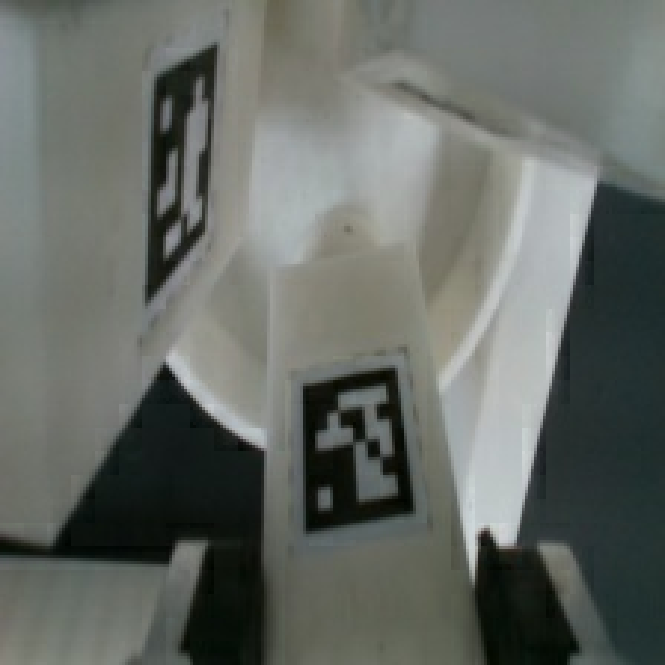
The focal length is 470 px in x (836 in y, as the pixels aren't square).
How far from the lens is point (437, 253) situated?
13.3cm

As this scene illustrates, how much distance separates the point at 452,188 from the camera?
0.13 meters

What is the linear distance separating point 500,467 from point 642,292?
0.240 ft

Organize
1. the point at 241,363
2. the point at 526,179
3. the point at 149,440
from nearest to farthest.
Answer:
1. the point at 526,179
2. the point at 241,363
3. the point at 149,440

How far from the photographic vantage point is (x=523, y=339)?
0.13m

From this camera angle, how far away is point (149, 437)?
6.17 inches

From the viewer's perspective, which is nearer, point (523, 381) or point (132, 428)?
point (523, 381)

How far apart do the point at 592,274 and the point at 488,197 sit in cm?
6.2

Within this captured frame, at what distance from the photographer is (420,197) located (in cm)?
13.5

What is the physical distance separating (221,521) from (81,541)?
47 millimetres

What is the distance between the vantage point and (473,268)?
12.6cm

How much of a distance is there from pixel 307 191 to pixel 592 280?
0.10 metres

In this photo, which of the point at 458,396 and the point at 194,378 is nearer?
the point at 194,378

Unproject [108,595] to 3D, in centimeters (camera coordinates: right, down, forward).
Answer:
(-7.7, 5.1, 15.8)

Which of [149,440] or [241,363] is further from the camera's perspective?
[149,440]

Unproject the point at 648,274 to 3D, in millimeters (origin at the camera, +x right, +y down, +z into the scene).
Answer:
(110, -10, 167)

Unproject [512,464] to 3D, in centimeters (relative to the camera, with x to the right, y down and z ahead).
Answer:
(5.2, 2.3, 14.1)

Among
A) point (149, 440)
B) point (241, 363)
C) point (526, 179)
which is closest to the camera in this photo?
point (526, 179)

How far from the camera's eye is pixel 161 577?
16.7 cm

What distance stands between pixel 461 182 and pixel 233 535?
4.18 inches

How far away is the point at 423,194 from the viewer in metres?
0.14

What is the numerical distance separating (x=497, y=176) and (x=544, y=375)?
36 mm

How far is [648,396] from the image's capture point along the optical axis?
0.593 ft
